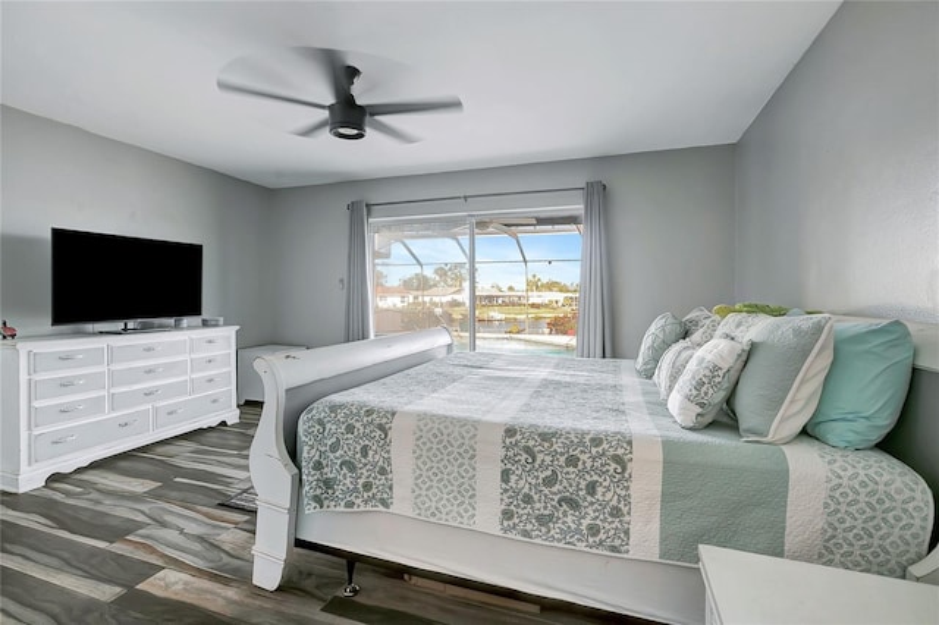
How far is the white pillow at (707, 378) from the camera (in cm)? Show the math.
Edges: (732, 339), (680, 426)
Physical size ≈ 36.0 cm
Apparent size = √((732 - 680)² + (426 - 339)²) = 101 px
Focal length ≈ 430 px
Distance = focal length × physical size / apparent size = 430 × 36.0 / 101 = 153.3 cm
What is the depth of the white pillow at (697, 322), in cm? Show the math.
Edges: (684, 336), (714, 313)
Physical size ≈ 23.9 cm
Apparent size = √((714 - 684)² + (336 - 313)²) = 38 px
Distance = focal length × physical size / apparent size = 430 × 23.9 / 38 = 270.4 cm
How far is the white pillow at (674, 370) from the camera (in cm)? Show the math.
Edges: (689, 340), (658, 391)
Physical size ≈ 28.3 cm
Apparent size = √((689 - 658)² + (391 - 340)²) = 60 px
Distance = focal length × physical size / apparent size = 430 × 28.3 / 60 = 202.8 cm
